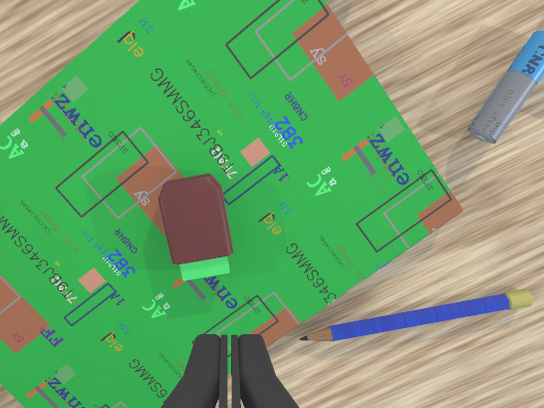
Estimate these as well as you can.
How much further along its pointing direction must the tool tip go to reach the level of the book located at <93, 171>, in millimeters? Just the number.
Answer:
86
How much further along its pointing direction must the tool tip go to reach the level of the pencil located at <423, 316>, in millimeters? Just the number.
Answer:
90
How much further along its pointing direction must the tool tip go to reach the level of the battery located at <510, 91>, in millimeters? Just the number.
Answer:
88
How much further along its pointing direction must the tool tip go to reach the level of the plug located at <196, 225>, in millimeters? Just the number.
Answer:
69
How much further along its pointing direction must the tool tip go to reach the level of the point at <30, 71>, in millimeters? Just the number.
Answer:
100
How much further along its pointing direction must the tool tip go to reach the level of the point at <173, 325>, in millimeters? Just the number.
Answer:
84
